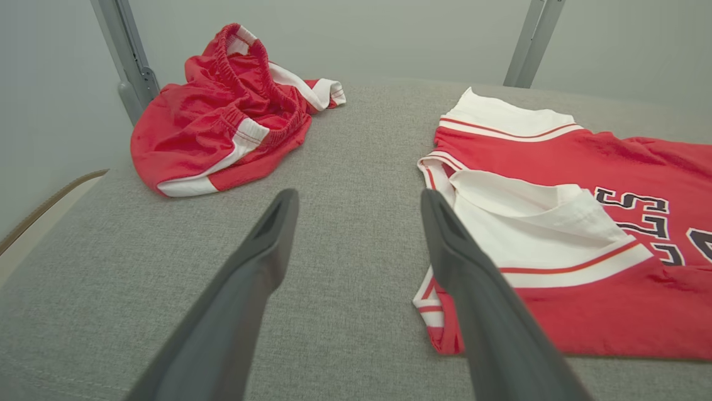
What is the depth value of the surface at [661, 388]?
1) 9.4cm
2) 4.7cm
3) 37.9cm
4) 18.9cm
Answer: 4
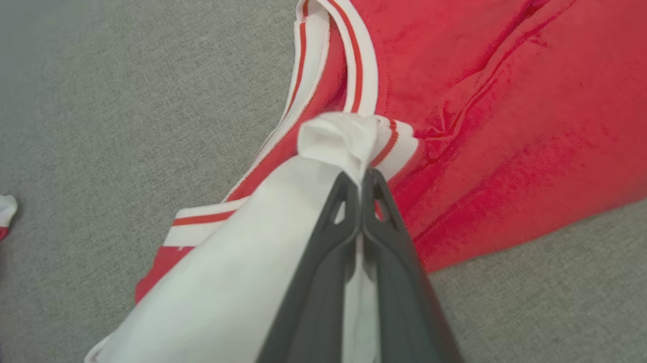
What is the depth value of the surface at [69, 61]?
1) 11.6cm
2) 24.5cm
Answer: 2
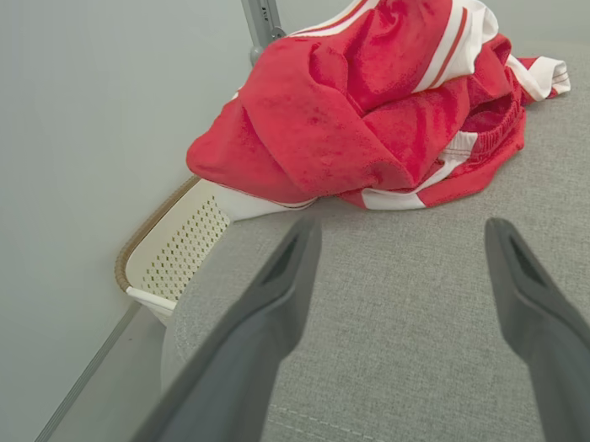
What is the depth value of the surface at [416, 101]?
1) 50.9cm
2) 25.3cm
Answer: 2
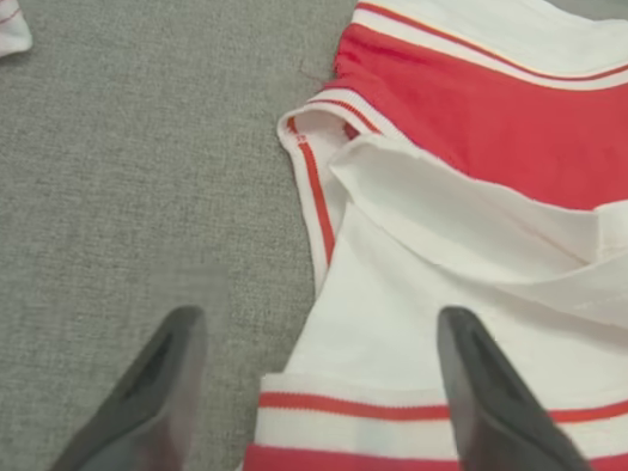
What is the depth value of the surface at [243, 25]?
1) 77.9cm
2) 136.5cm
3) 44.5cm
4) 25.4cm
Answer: 4
